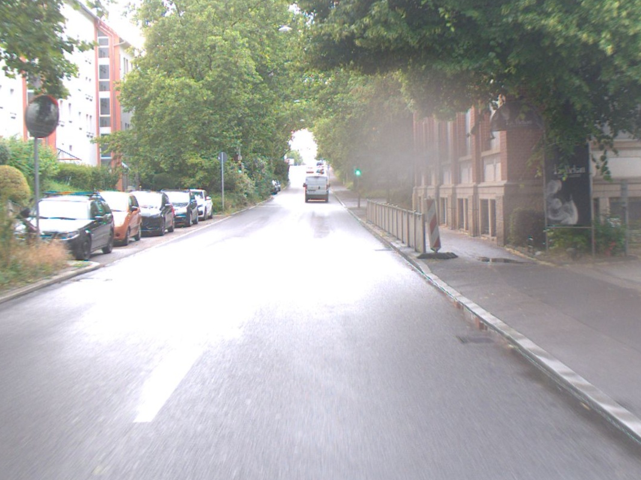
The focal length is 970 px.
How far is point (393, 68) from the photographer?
20688 mm

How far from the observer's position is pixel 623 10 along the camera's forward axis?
48.2 ft

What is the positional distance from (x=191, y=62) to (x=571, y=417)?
1947 inches

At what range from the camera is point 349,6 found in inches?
715

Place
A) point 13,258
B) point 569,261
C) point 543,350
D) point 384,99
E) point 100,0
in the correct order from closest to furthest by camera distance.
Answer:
1. point 543,350
2. point 13,258
3. point 569,261
4. point 100,0
5. point 384,99

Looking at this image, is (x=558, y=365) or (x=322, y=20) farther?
(x=322, y=20)

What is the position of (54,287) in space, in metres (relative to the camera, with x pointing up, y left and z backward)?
(-0.74, 4.42, -16.31)

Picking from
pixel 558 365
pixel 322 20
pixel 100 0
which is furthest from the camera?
pixel 100 0

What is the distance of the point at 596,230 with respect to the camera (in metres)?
18.5

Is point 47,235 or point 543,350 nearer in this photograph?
point 543,350

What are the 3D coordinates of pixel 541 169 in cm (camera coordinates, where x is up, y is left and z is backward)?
(141, -464, -2020)

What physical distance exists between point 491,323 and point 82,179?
43.2m

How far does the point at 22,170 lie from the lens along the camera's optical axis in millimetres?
42120

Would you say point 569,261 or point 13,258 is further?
point 569,261

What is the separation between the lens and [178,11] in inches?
2223

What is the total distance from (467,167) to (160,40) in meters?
29.9

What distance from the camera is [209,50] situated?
54.3 metres

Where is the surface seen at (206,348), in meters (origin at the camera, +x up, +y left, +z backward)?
(-1.05, 1.16, -9.91)

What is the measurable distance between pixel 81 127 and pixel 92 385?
216 ft

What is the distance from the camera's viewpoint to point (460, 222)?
31.7 meters

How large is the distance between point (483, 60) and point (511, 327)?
23.3 feet

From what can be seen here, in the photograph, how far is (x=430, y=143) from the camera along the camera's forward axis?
4005 cm

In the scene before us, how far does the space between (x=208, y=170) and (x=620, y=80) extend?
37783 millimetres
